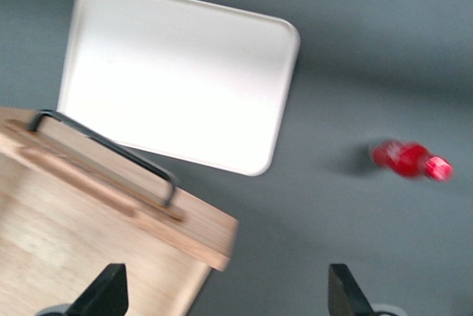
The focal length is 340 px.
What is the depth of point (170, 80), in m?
0.603
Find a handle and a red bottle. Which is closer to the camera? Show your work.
Handle: pixel (93, 136), depth ≈ 34.6 cm
Red bottle: pixel (408, 160), depth ≈ 47.3 cm
Compare the depths: 34.6 < 47.3
Closer: handle
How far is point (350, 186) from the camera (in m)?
0.611
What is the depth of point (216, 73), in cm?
60.0
